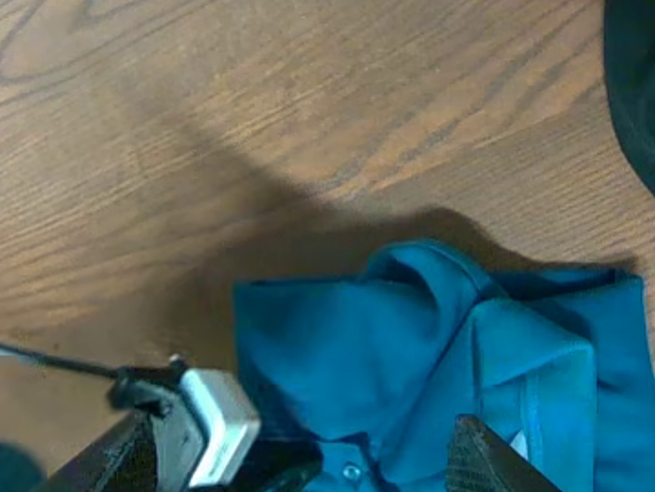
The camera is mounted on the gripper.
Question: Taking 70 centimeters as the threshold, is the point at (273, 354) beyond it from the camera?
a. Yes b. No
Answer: b.

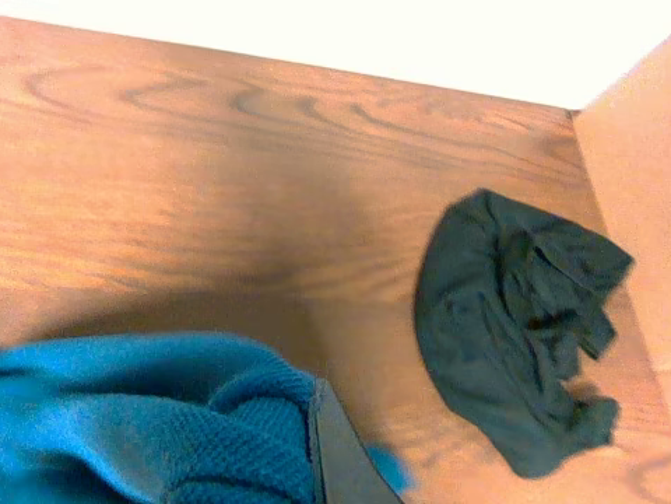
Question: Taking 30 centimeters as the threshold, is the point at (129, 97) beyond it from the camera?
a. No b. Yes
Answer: b.

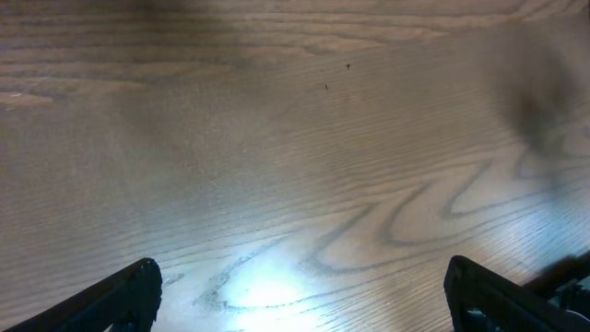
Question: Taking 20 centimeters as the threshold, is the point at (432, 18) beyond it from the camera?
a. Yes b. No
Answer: a.

